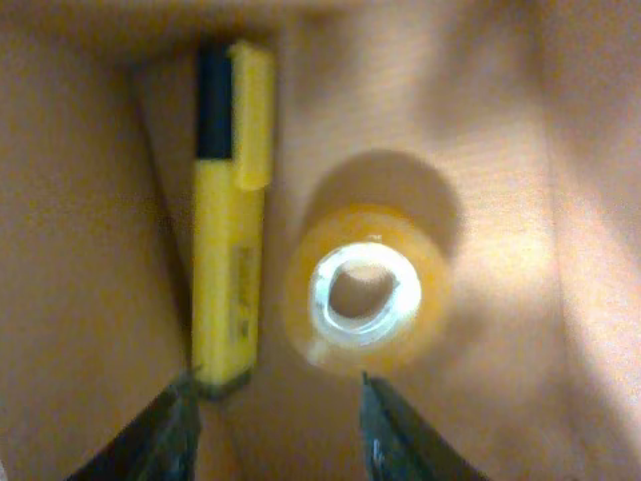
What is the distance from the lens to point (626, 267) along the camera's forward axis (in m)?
0.120

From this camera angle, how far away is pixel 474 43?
0.143 meters

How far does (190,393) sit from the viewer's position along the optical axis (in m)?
0.084

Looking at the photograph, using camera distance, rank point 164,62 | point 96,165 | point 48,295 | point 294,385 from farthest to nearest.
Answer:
1. point 294,385
2. point 164,62
3. point 96,165
4. point 48,295

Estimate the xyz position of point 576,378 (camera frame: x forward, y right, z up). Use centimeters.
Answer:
(16.5, 9.2, -5.0)

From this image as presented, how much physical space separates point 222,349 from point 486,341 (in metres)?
0.096

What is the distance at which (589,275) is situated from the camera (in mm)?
139

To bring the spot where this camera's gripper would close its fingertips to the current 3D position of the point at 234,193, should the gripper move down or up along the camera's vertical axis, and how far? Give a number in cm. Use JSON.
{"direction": "up", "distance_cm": 5.0}

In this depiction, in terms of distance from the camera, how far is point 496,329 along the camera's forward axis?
0.164m

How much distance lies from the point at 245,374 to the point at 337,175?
0.081 metres

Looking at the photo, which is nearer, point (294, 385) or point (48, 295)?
point (48, 295)

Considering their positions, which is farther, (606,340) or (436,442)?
(606,340)

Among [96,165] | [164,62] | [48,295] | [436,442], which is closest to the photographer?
[436,442]

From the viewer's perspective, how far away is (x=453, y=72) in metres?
0.145

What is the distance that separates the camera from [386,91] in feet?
0.482

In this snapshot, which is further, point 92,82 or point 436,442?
point 92,82

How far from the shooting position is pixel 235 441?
0.179 m

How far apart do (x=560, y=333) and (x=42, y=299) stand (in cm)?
16.6

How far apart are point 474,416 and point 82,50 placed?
187 mm

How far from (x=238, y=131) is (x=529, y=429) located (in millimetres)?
154

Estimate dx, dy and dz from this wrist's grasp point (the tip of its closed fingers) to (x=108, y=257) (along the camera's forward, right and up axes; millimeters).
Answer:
(23, -51, 30)

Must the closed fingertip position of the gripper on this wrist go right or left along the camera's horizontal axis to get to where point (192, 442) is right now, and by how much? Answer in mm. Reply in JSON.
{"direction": "left", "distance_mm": 18}

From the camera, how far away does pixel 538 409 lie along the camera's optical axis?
170 mm

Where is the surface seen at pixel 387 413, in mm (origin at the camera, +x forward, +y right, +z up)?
(75, 11, -29)

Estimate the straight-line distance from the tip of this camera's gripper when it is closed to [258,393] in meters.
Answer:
0.085

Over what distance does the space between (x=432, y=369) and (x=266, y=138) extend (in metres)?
0.105

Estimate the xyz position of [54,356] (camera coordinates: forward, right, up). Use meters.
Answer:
(0.090, -0.058, -0.025)
